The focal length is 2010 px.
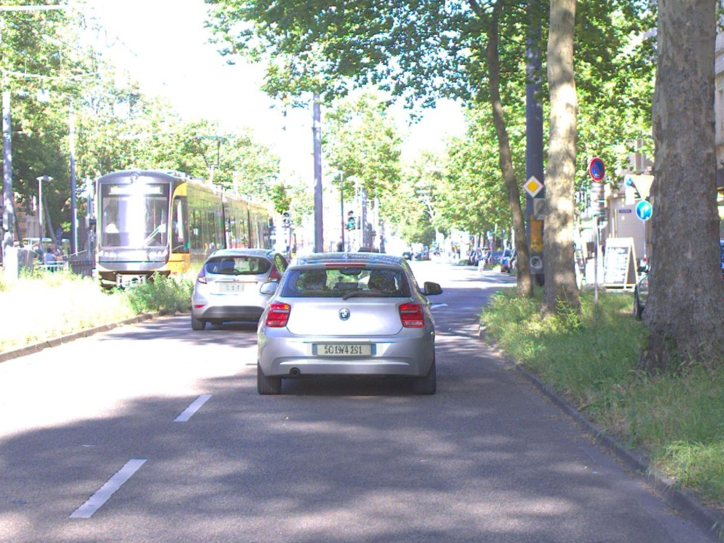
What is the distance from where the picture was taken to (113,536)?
34.9 feet

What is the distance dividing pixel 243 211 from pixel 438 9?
86.7ft

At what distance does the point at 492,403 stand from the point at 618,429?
12.8 feet

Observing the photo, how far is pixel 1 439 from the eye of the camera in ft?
52.0

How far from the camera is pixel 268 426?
1708 centimetres

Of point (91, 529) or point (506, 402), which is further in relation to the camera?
point (506, 402)

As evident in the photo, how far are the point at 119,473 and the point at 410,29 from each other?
2933 cm

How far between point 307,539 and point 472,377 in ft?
42.7

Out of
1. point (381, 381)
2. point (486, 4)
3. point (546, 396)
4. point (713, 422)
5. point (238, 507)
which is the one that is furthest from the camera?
point (486, 4)

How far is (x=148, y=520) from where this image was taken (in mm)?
11160

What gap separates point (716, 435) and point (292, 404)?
6.69 metres

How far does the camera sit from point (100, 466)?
1407 centimetres

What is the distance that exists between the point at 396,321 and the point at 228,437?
324 cm

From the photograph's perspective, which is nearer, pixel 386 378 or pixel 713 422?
pixel 713 422

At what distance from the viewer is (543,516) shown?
11.5 m

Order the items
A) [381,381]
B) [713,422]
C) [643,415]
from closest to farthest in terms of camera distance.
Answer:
[713,422] → [643,415] → [381,381]

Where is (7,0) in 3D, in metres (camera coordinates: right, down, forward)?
(-11.33, -8.59, 64.50)

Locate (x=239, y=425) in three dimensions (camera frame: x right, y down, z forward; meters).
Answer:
(-1.05, 1.31, 17.24)

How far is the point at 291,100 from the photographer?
63.3 m

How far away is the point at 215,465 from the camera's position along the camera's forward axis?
14.1 metres

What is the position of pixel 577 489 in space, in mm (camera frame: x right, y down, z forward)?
(1366, 1369, 12731)

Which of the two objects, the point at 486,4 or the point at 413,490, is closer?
the point at 413,490

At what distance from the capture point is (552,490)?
41.6 feet
